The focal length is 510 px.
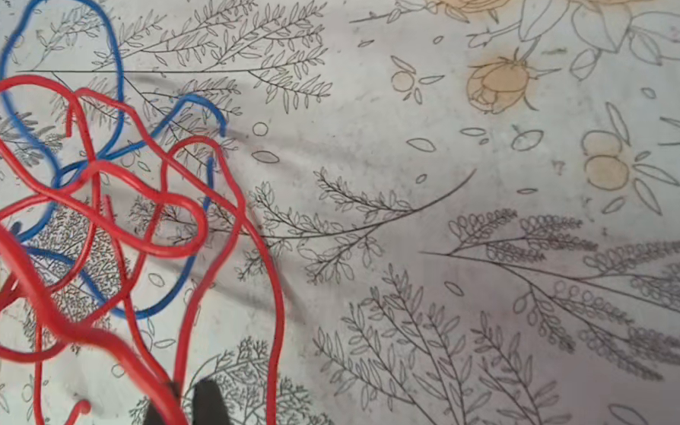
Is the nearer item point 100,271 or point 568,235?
point 568,235

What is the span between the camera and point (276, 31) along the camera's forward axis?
20.9cm

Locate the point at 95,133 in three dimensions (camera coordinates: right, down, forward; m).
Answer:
(-0.112, -0.033, 0.216)

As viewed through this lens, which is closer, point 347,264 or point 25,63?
point 347,264

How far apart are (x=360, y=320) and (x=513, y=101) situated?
8.4 cm

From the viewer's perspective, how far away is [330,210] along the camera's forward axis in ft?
0.629

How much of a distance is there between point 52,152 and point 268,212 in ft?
0.371

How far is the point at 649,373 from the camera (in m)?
0.171

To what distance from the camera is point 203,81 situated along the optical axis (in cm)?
21.1

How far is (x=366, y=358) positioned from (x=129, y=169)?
0.116m

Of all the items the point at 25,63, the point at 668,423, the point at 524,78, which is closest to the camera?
the point at 668,423

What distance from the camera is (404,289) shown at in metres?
0.184

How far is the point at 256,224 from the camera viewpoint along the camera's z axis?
7.69 inches

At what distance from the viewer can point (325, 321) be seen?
0.186 meters

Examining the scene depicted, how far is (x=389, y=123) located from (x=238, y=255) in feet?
0.234

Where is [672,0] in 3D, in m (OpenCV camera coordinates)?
(0.099, -0.064, 0.187)

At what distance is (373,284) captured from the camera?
186mm

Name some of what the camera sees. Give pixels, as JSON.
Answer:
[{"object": "red strand", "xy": [99, 337]}]
